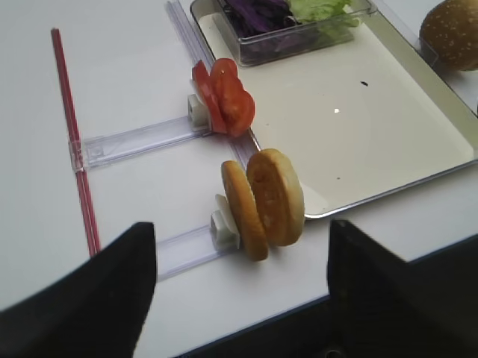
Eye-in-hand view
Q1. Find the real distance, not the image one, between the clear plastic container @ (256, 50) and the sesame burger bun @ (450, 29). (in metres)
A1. 0.232

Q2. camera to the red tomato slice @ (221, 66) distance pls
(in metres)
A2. 0.410

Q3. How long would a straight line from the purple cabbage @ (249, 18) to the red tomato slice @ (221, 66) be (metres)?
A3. 0.111

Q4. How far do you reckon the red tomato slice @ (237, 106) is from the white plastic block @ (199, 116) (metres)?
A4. 0.047

